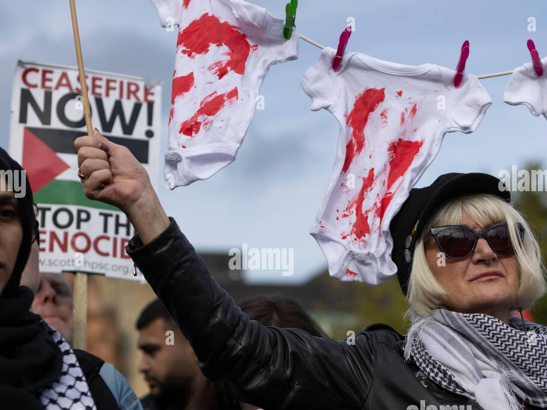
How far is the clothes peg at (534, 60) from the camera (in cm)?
329.9
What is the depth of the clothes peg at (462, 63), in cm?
325.6
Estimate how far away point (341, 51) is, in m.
3.197
